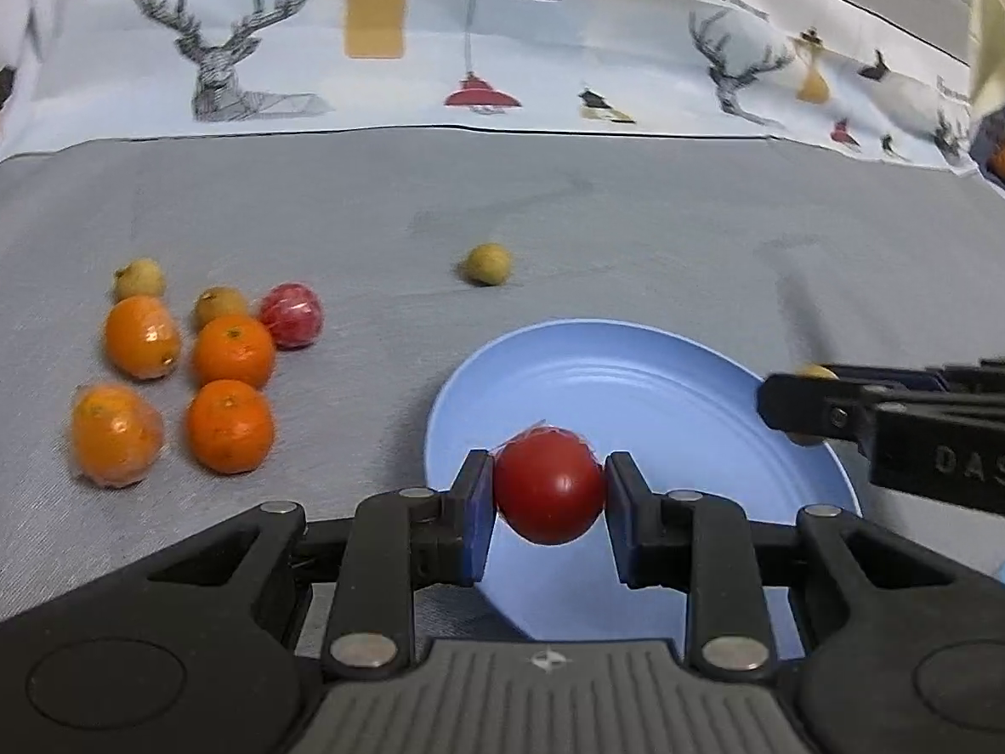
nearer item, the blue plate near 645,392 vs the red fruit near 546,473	The red fruit.
